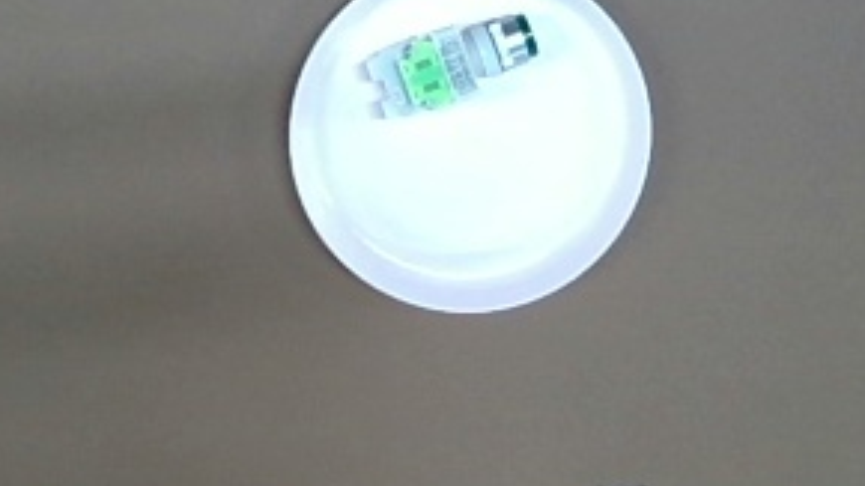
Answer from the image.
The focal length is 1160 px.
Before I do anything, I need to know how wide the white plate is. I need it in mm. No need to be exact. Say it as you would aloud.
one hundred eighty-five millimetres

